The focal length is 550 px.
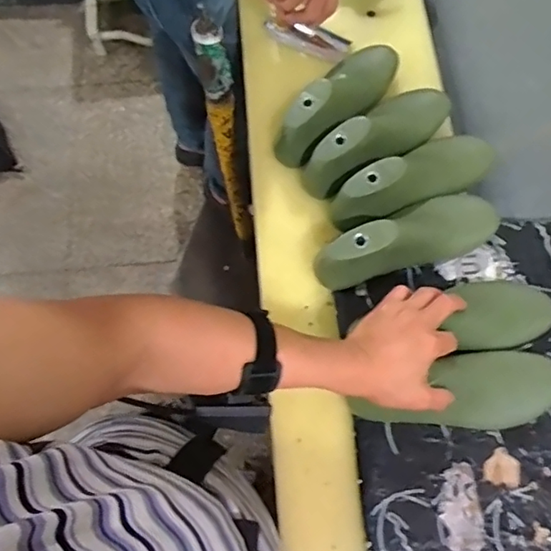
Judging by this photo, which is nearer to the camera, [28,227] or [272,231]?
[272,231]

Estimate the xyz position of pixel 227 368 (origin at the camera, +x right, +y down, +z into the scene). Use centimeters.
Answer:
(-3.7, 7.1, 41.8)

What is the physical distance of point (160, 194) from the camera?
4.676 ft

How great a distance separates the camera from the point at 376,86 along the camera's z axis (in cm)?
71.0

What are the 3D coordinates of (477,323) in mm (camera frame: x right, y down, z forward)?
(205, 49, 554)

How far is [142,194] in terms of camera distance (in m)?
1.427

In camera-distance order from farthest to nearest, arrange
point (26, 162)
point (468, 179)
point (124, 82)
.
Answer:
1. point (124, 82)
2. point (26, 162)
3. point (468, 179)

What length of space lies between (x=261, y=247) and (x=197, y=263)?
0.757m

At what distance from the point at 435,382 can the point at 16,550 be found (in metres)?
0.391

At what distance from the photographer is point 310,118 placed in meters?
0.630

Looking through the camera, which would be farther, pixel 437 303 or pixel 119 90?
pixel 119 90

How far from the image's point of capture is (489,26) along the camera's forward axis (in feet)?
2.649

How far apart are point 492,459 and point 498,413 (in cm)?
4.7

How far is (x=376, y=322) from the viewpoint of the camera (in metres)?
0.501

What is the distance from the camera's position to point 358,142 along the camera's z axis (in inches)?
24.06

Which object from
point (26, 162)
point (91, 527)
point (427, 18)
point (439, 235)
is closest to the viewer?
point (91, 527)

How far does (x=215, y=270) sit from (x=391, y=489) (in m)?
0.885

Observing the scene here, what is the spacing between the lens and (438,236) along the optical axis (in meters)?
0.577

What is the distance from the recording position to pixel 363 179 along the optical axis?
0.597 meters

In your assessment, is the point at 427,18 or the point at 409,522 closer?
the point at 409,522

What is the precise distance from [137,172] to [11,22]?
63.6 centimetres

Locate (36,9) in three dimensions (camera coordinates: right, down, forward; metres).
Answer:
(-0.728, -0.809, 1.658)

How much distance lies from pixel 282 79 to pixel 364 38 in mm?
140
